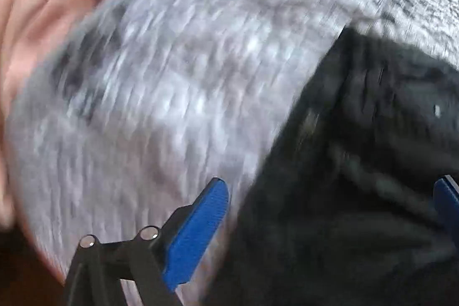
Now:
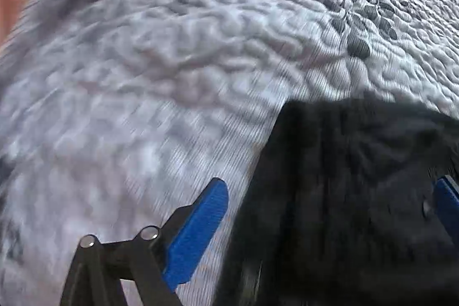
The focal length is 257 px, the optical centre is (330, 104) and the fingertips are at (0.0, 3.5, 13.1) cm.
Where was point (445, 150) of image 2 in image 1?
[450, 85]
